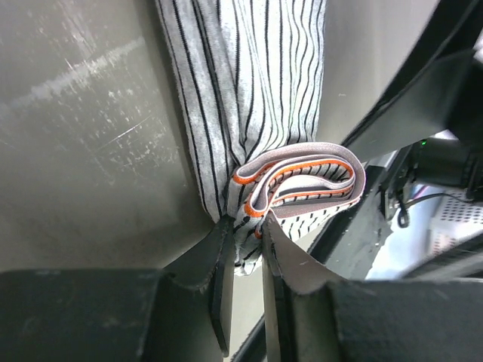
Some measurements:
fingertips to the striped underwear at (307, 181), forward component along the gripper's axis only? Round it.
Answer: About 1 centimeter
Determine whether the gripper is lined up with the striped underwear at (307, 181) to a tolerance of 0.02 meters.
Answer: Nope
